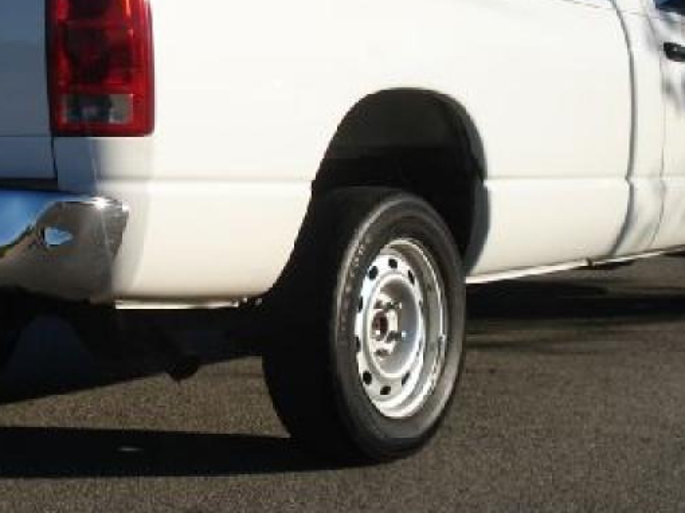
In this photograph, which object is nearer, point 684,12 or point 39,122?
point 39,122

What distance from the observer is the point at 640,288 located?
8.88m

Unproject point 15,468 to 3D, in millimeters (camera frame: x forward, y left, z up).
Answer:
(4274, 999, -647)

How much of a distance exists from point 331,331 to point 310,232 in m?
0.30

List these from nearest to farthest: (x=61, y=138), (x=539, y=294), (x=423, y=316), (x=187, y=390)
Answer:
(x=61, y=138)
(x=423, y=316)
(x=187, y=390)
(x=539, y=294)

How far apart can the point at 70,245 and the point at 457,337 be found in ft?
5.25

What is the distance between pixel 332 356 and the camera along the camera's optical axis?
3942 mm

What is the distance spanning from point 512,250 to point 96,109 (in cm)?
198

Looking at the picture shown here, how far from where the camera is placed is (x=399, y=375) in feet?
14.5

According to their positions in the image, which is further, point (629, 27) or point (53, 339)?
point (53, 339)

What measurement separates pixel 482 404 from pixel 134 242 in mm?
2098

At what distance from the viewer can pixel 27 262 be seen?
3.42m

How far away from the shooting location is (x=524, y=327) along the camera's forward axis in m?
7.22

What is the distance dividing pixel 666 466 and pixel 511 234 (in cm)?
99

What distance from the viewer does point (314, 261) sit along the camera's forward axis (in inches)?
157

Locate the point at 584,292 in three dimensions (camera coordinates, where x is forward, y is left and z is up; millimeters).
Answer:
(8721, -1469, -211)

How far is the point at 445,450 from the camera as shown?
4516 mm

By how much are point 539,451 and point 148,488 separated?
49.3 inches

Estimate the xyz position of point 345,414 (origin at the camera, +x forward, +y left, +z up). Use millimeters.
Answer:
(3999, -7, -442)

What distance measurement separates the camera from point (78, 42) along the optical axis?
3432mm

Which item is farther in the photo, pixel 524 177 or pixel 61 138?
pixel 524 177

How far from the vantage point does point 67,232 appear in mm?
3384

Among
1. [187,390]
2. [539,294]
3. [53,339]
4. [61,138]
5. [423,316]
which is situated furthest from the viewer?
[539,294]
